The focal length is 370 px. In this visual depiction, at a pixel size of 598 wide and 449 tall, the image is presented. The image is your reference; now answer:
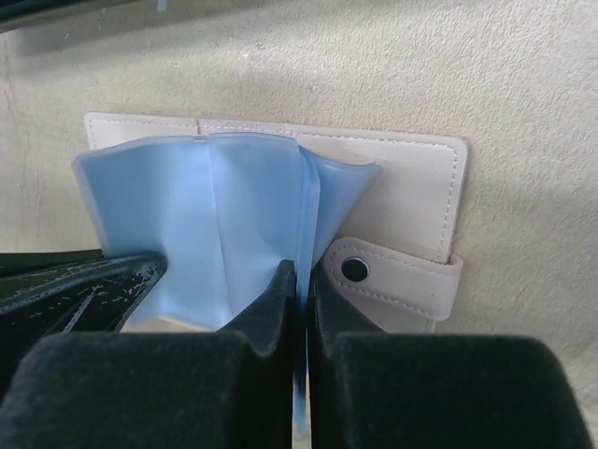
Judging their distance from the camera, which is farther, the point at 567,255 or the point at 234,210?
the point at 234,210

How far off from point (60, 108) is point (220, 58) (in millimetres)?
93

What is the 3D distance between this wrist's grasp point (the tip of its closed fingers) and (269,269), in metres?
0.01

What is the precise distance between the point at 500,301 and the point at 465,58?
0.09 meters

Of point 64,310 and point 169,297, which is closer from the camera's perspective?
point 64,310

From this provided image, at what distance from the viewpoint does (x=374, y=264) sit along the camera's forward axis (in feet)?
0.47

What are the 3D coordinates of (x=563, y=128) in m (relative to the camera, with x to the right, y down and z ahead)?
(0.078, -0.031, 0.110)

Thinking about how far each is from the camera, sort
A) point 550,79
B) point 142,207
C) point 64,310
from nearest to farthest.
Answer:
1. point 550,79
2. point 64,310
3. point 142,207

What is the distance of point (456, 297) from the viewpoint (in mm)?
139

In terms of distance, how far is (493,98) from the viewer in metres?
0.11

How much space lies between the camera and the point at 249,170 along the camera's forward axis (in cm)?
13.9

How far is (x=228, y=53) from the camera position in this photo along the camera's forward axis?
0.452 feet

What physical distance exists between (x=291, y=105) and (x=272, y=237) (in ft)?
0.17

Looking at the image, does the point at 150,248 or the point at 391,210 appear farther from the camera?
the point at 150,248

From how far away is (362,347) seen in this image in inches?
1.32

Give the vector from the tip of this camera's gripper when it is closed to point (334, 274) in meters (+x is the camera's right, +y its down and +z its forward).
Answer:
(0.013, 0.003, 0.001)

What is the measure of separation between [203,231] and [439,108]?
10.5 cm

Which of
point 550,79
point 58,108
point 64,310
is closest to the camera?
point 550,79

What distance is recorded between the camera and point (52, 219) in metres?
0.20

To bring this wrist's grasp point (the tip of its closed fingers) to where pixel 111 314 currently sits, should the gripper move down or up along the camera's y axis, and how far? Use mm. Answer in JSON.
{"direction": "down", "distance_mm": 20}

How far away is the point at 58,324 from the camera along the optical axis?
132mm

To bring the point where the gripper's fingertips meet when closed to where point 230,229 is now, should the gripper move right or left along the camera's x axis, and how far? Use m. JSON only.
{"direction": "left", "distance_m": 0.030}

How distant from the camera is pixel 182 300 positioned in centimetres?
17.9

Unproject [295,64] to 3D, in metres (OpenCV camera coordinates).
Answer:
(-0.003, -0.059, 0.131)

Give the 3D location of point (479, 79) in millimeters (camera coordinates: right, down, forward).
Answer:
(54, -47, 113)

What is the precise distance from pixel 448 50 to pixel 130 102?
130 mm

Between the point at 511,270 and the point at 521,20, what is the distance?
79 millimetres
